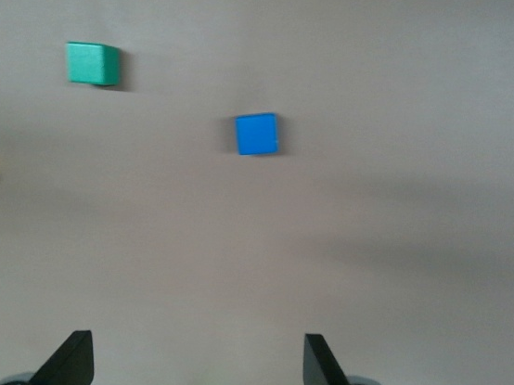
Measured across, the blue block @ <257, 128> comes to 5.1cm.
